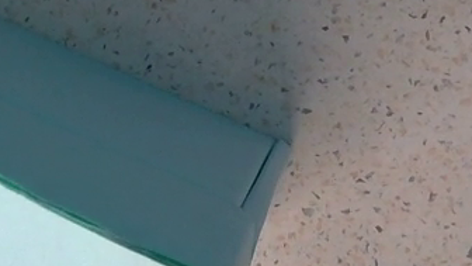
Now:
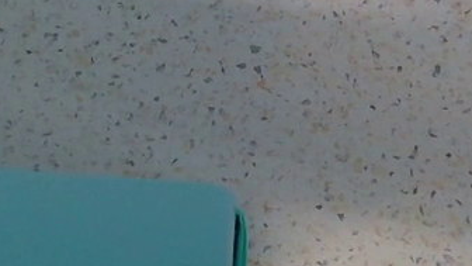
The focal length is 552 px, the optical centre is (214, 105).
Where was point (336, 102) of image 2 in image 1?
out of view
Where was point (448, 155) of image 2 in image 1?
out of view
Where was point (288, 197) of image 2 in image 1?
[296, 18]
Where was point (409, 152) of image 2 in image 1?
out of view
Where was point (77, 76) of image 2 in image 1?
out of view
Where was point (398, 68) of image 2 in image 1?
out of view
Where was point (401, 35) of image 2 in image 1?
out of view
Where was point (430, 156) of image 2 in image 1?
out of view
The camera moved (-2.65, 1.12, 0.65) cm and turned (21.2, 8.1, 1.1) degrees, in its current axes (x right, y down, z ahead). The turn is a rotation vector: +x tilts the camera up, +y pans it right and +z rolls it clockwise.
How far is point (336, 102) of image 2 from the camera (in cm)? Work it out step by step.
Same point in image 1: out of view, so can't triangulate
Depth by eye ≈ 21.4 cm
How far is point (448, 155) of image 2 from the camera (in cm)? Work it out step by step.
Same point in image 1: out of view, so can't triangulate
Depth by eye ≈ 20.6 cm
